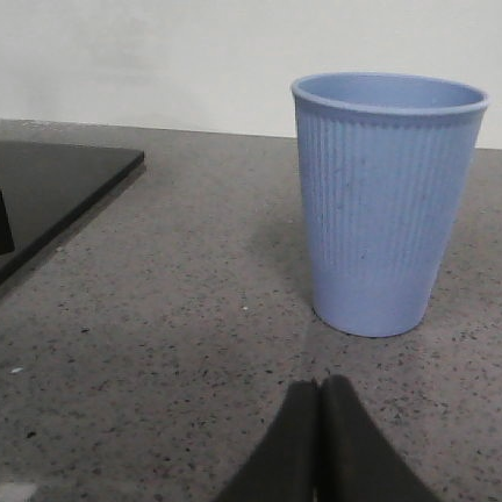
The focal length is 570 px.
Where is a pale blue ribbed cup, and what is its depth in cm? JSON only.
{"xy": [387, 201], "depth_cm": 22.4}
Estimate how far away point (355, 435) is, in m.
0.085
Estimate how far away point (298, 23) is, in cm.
52.7
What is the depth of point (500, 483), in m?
0.194
